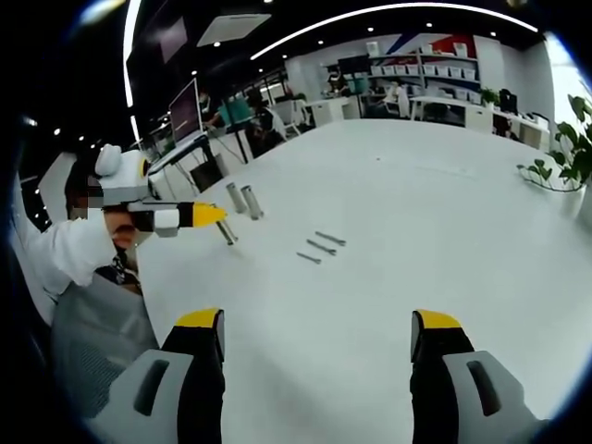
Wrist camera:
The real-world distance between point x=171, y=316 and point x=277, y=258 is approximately 19.2cm.
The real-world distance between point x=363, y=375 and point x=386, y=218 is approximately 21.7cm.
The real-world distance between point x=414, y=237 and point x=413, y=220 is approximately 3.6cm.
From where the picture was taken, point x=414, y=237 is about 23.7cm away.
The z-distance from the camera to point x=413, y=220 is 26.2cm.
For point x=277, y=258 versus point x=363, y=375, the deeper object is point x=277, y=258.
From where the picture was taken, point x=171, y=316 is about 21.8cm away.
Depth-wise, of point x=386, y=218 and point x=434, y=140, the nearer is point x=386, y=218.
